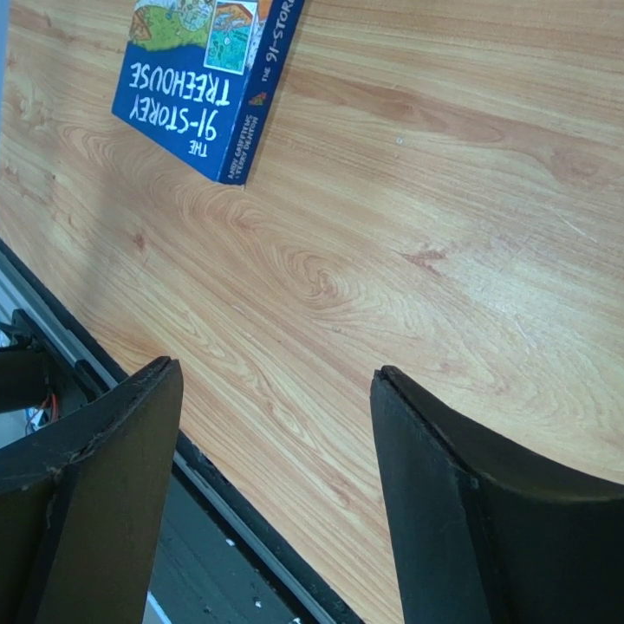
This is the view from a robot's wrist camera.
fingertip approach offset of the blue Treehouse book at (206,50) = 0.255 m.
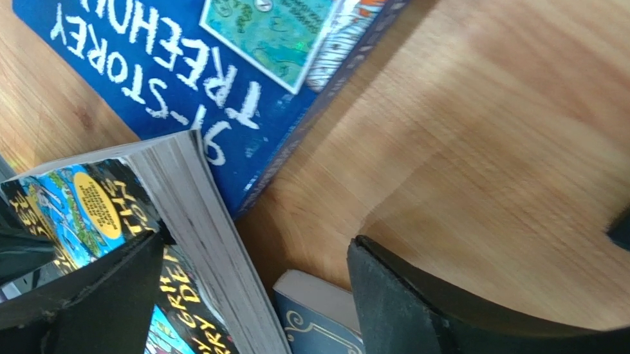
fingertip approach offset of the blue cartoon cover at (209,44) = 0.032 m.
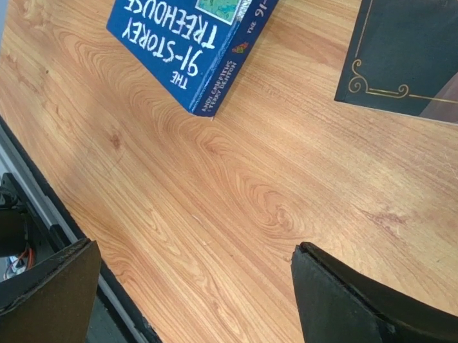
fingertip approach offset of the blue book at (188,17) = 0.200 m.
